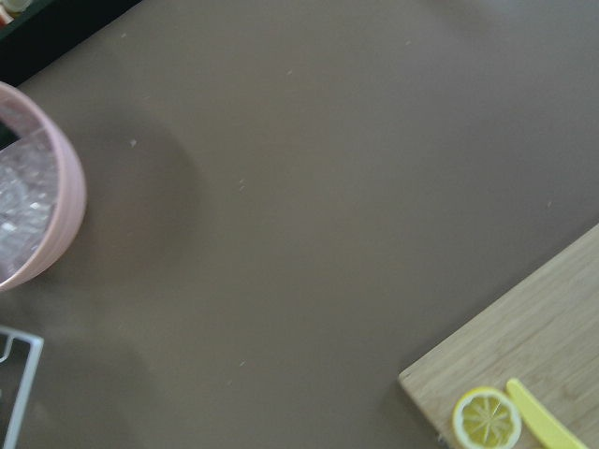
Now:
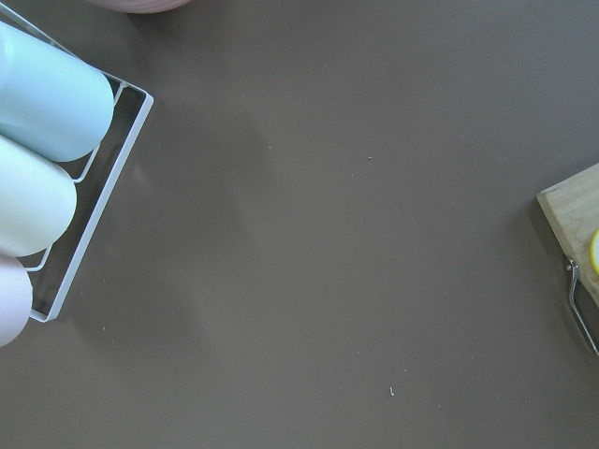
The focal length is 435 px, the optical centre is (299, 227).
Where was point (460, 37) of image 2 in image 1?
[303, 238]
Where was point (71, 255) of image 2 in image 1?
out of view
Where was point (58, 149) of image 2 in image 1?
out of view
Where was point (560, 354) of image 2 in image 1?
out of view
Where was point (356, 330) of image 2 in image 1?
out of view
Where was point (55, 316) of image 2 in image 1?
out of view
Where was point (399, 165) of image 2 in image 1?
[269, 366]
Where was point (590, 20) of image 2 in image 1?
[416, 201]
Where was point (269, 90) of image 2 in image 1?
[142, 315]
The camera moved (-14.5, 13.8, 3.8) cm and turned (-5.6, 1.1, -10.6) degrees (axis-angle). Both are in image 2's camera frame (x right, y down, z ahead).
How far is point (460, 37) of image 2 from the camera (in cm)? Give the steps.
Same point in image 1: (303, 238)
Lens distortion: small
With the camera's turn undone = (303, 238) rotated by (5.6, -1.1, 10.6) degrees = (297, 195)
Disparity in x = 297 − 460 = -163 px
Pixels from centre = 297 − 299 = -2 px
Depth = (focal length × move right − pixels from centre × move ahead) / disparity = (435 × (-14.5) − (-2) × 3.8) / (-163) = (-6307.5 − (-7.6)) / (-163) = -6299.9 / (-163) = 38.6 cm
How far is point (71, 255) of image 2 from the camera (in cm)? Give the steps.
Same point in image 1: out of view, so can't triangulate
Estimated depth ≈ 39.6 cm
